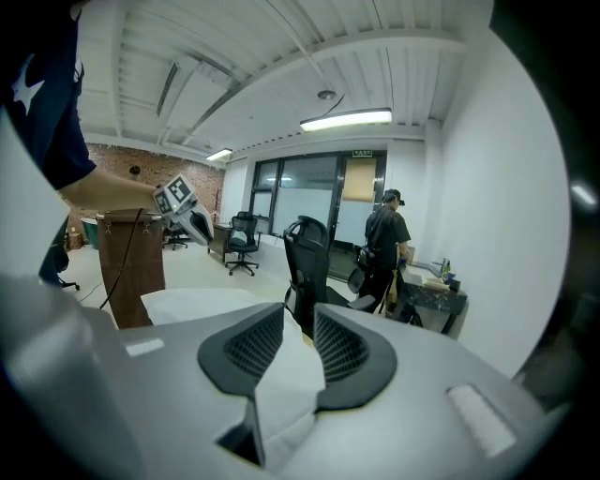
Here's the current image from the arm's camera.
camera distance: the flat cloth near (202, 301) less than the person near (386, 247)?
yep
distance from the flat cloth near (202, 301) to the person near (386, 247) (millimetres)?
1415 mm
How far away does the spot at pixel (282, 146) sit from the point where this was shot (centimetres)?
295 cm
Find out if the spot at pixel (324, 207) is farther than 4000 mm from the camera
nope
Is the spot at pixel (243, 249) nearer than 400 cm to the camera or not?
yep
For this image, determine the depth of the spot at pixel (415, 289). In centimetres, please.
77 cm
